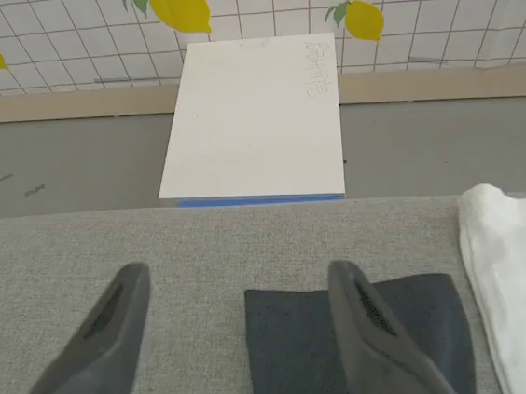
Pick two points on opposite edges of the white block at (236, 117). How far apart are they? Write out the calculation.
Real span ≈ 22.1 cm
Endpoints: (174, 119), (338, 114)
Apparent span = √((338 - 174)² + (119 - 114)²) = 164 px
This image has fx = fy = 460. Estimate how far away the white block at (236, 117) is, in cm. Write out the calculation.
Depth = focal length × real span / apparent span = 460 × 22.1 / 164 = 62.0 cm
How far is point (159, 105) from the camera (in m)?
0.829
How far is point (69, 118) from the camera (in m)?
0.884
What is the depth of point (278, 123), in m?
0.600
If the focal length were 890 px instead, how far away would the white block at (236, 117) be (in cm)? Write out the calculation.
Depth = focal length × real span / apparent span = 890 × 22.1 / 164 = 119.9 cm
